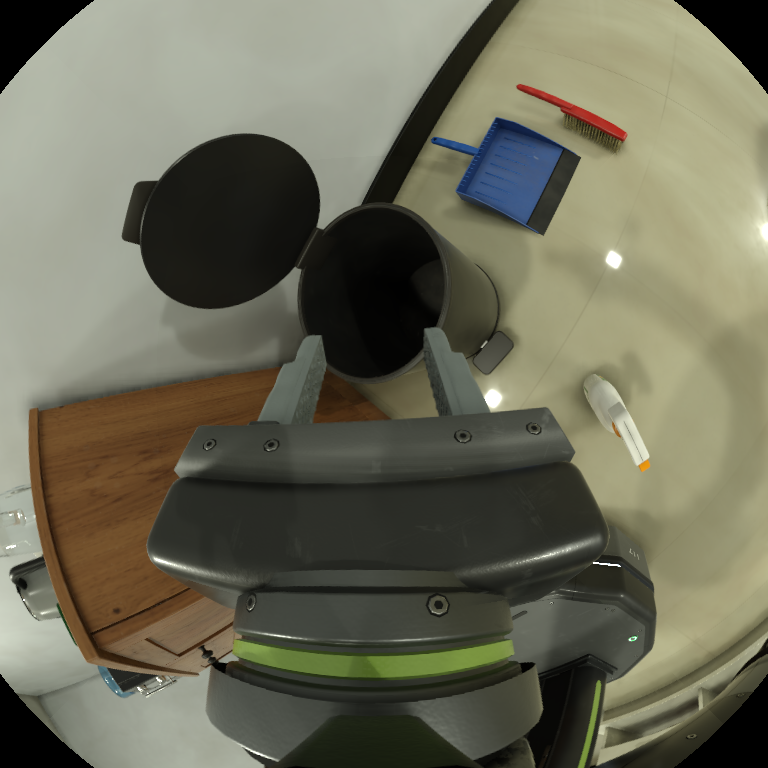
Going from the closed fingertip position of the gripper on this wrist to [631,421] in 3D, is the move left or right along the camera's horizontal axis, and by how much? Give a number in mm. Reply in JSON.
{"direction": "right", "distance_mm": 321}

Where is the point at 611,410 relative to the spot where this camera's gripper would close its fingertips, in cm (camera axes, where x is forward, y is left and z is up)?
(14.6, -31.4, -5.7)

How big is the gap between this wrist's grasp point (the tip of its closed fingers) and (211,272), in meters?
0.298

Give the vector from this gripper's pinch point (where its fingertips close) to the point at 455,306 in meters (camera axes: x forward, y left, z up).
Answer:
(0.169, -0.091, 0.071)

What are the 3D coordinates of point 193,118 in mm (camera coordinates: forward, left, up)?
(231, 283, 394)

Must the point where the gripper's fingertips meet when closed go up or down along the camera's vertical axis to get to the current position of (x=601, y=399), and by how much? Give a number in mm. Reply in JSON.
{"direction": "down", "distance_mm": 47}

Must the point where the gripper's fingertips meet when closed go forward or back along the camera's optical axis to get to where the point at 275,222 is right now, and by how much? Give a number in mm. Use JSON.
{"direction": "forward", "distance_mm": 164}

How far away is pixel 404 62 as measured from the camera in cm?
36.3

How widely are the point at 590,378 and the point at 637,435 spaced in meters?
0.236

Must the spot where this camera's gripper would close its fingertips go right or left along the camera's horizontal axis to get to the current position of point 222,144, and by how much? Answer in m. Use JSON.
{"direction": "left", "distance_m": 0.166}

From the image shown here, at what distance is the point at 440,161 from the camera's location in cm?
58.4

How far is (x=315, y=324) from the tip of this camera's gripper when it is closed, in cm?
31.6

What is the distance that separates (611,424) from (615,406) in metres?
0.071

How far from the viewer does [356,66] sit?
322 mm

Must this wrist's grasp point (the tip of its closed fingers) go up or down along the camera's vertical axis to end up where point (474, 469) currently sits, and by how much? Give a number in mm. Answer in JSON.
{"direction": "down", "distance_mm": 41}

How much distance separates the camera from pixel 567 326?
516mm

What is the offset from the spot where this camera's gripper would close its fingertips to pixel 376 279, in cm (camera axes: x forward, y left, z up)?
(41.1, 1.0, 19.5)

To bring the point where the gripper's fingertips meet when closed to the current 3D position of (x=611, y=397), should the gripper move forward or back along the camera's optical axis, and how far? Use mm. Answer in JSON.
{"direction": "forward", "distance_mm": 209}

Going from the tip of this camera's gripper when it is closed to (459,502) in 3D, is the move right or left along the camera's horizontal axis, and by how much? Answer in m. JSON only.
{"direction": "right", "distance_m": 0.021}

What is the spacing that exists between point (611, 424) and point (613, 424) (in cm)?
3.9
